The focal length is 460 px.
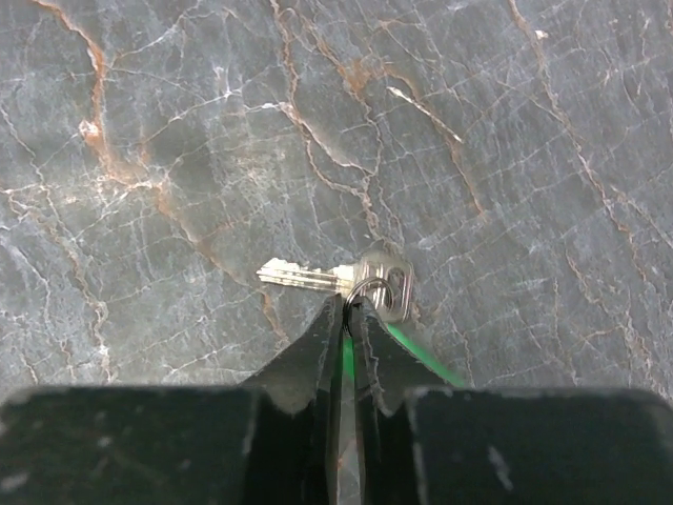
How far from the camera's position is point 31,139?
0.151m

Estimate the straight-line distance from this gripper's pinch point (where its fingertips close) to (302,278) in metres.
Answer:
0.019

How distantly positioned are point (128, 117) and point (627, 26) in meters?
0.195

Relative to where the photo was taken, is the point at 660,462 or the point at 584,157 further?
the point at 584,157

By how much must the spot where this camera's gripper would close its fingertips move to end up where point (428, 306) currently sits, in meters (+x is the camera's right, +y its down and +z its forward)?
(0.029, 0.002, 0.012)

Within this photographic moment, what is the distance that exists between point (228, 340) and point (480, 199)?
103 mm

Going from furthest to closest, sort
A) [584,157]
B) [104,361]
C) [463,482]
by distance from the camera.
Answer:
1. [584,157]
2. [104,361]
3. [463,482]

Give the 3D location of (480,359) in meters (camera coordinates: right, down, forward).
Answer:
(0.052, 0.039, 0.162)

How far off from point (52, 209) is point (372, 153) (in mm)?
108

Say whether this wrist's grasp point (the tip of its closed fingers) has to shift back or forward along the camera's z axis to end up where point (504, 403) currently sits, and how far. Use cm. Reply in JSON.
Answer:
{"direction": "back", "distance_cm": 11.7}

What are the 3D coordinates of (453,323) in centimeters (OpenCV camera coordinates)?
(4.2, 2.6, 16.2)

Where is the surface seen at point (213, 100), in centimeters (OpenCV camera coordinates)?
(-4.2, -5.2, 15.8)

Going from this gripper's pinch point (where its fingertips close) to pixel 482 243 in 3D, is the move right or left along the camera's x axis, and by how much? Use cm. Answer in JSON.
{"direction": "right", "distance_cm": 5.0}

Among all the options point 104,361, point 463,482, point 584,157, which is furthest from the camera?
point 584,157

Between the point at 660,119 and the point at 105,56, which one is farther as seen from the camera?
the point at 660,119

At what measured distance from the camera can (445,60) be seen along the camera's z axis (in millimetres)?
169

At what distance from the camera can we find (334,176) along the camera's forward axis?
0.529ft

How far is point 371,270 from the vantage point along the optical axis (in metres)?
0.160

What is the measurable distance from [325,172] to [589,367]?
0.122 meters

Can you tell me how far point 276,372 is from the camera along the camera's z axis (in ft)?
0.282

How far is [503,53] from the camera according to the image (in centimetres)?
17.2

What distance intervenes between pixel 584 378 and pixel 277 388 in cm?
13.8

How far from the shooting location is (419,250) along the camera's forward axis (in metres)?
0.163

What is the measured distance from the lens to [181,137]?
156 millimetres

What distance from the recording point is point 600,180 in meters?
0.173

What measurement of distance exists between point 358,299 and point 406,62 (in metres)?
0.091

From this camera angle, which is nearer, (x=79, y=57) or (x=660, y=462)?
(x=660, y=462)
